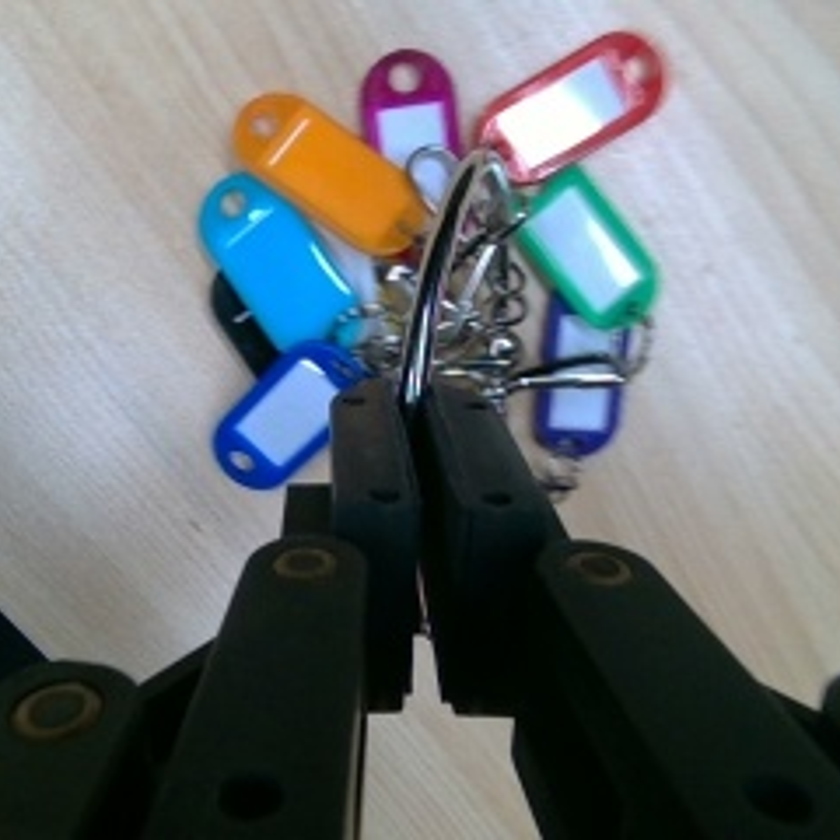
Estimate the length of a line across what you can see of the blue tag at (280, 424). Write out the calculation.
True span ≈ 4.1 cm
Endpoints: (230, 475), (348, 356)
Span in pixels = √((348 − 230)² + (475 − 356)²) = 168 px
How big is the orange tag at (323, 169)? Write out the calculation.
True span ≈ 4.8 cm
Endpoints: (243, 109), (413, 237)
Span in pixels = √((413 − 243)² + (237 − 109)²) = 213 px
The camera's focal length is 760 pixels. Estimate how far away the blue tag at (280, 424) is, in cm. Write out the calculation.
Depth = focal length × true span / span in pixels = 760 × 4.1 / 168 = 18.5 cm
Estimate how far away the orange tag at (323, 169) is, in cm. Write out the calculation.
Depth = focal length × true span / span in pixels = 760 × 4.8 / 213 = 17.1 cm
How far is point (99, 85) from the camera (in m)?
0.17
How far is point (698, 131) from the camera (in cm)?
18.3
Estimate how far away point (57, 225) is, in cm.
17.4
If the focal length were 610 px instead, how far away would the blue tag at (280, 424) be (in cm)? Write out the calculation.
Depth = focal length × true span / span in pixels = 610 × 4.1 / 168 = 14.9 cm
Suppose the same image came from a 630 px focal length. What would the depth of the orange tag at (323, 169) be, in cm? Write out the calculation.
Depth = focal length × true span / span in pixels = 630 × 4.8 / 213 = 14.2 cm
